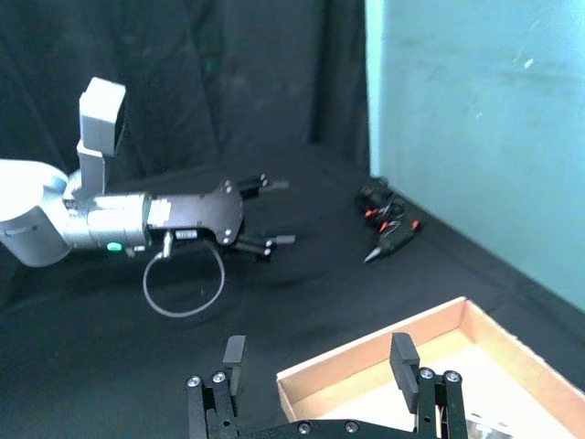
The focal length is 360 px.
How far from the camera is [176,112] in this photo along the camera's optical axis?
0.79m

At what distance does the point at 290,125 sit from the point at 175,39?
33.0cm

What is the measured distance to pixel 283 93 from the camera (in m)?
0.88

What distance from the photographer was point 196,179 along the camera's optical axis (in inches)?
28.15

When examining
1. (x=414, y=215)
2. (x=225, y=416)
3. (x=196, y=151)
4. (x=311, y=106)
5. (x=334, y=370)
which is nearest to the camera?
(x=225, y=416)

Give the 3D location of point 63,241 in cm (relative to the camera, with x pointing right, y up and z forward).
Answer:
(-22.6, -2.1, 35.4)

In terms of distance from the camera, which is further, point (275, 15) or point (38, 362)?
point (275, 15)

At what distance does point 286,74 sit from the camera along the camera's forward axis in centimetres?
86.5

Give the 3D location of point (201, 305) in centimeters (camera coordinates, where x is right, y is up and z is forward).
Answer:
(-10.6, -9.9, 42.3)

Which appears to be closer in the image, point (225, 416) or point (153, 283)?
point (225, 416)

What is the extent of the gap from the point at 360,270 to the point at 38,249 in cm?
35.5

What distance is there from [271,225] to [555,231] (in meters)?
0.53

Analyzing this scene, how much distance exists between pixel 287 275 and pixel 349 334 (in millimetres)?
116

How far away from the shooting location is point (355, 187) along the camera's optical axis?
2.115 ft

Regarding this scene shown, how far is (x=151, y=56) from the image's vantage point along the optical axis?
0.72m

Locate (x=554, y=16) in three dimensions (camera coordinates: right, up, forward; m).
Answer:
(0.422, 0.328, 0.575)

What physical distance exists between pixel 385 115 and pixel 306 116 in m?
0.26

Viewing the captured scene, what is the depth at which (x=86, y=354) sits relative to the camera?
371 millimetres

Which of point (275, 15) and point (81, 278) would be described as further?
point (275, 15)

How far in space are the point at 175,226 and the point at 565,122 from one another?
0.64m

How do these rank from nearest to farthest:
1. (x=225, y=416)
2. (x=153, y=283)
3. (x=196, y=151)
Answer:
(x=225, y=416), (x=153, y=283), (x=196, y=151)

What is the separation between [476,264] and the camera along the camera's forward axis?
0.46m

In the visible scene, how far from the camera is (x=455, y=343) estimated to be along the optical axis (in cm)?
35.7
